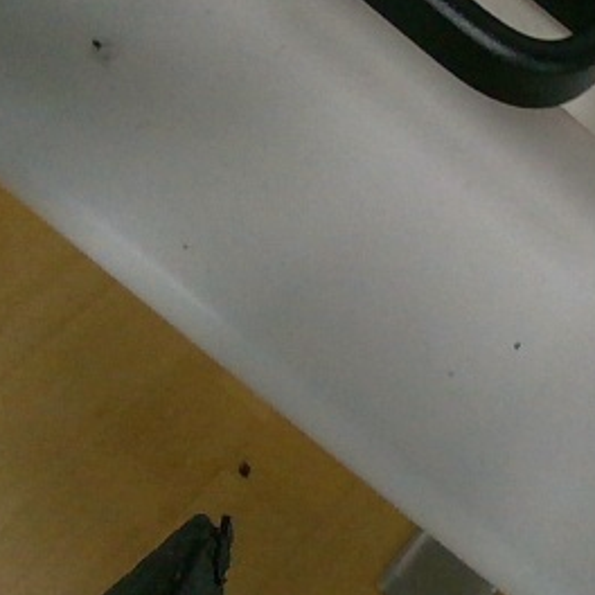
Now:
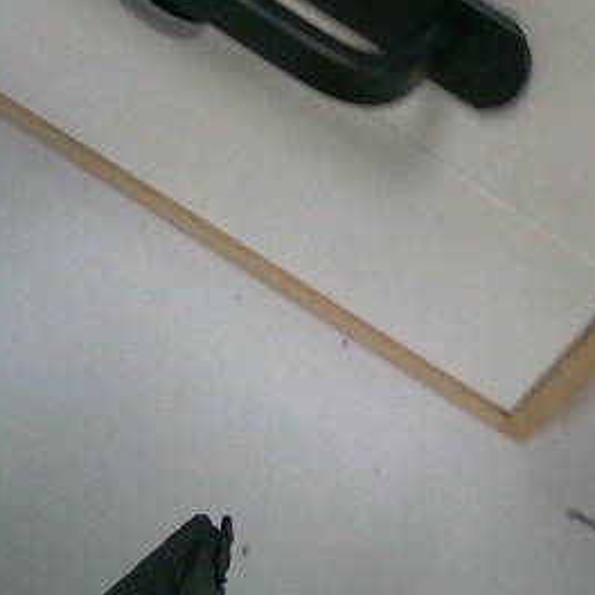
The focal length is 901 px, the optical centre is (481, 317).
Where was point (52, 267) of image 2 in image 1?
[355, 58]
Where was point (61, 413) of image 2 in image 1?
[359, 195]
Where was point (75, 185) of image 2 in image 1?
out of view
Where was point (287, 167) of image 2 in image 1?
out of view
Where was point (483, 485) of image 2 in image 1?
out of view
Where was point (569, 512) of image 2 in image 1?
out of view
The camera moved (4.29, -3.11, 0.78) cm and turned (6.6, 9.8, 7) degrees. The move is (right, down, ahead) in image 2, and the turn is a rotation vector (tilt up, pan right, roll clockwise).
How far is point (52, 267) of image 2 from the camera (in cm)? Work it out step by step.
Same point in image 1: (355, 58)
Lens distortion: small
Corrected for the turn = (355, 58) rotated by (-6.6, -9.8, -7) degrees = (173, 186)
Disparity in x = 173 − 52 = 121 px
Pixels from centre = 173 − 481 = -308 px
Depth = (focal length × move right − pixels from centre × move ahead) ÷ disparity = (901 × 4.29 − (-308) × 0.78) ÷ 121 = (3865.29 − (-240.24)) ÷ 121 = 4105.53 ÷ 121 = 33.9 cm
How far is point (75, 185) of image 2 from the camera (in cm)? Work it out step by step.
Same point in image 1: out of view, so can't triangulate
Depth by eye ≈ 35.0 cm
